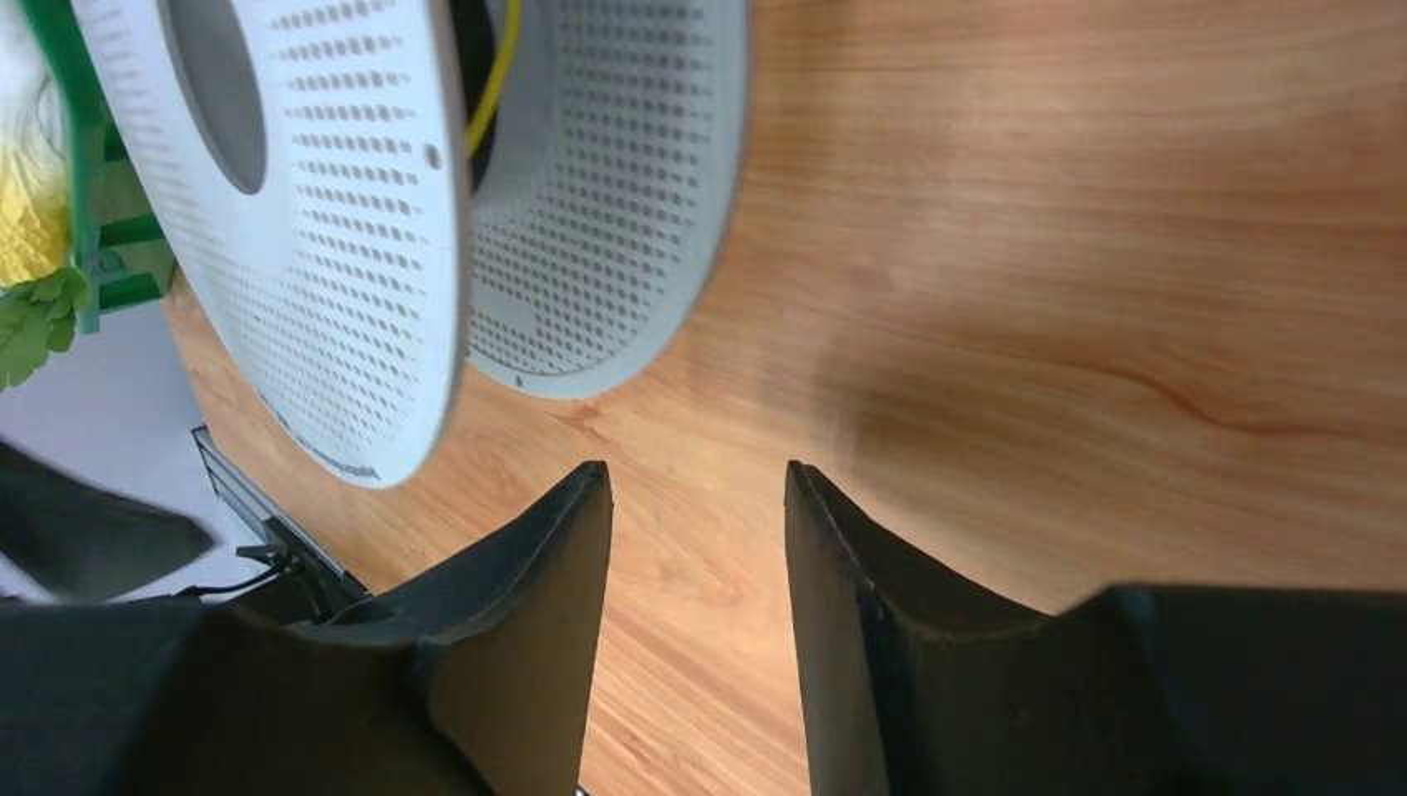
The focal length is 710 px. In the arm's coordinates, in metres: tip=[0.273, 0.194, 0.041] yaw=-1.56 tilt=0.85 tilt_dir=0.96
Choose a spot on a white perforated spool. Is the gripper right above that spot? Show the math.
White perforated spool: pixel (319, 247)
Spot straight below the gripper: (758, 431)
Gap right in the picture ≈ -0.057 m
Gap up in the picture ≈ 0.048 m
Picture right, in the arm's axes = (cos(yaw), sin(yaw)) = (cos(-1.56), sin(-1.56)) = (0.011, -1.000)
Picture up, in the arm's axes = (-sin(yaw), cos(yaw)) = (1.000, 0.011)
Move = gap right × picture right + gap up × picture up = -0.057 × (0.011, -1.000) + 0.048 × (1.000, 0.011) = (0.047, 0.058) m
Goal = tip + move = (0.273, 0.194) + (0.047, 0.058) = (0.320, 0.252) m
Distance to move = √(0.047² + 0.058²) = 0.075 m
Lined up (within 0.02 m)? 0.075 ≥ 0.02, so no
